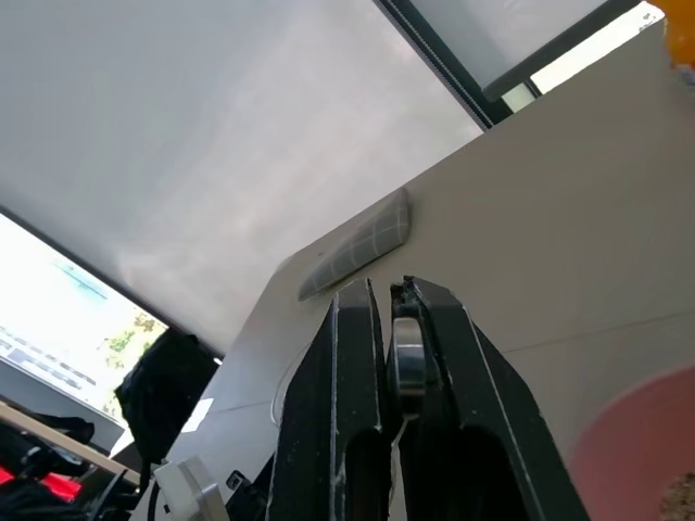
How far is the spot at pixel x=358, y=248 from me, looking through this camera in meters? 0.620
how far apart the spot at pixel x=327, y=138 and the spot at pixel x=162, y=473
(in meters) 0.806
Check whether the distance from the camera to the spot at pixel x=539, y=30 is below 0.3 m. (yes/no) No.
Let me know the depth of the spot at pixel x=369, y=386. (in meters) 0.063
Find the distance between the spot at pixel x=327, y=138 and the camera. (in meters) 0.943
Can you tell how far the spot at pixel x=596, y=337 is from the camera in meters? 0.273
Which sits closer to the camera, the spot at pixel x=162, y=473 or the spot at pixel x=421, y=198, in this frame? spot at pixel x=162, y=473
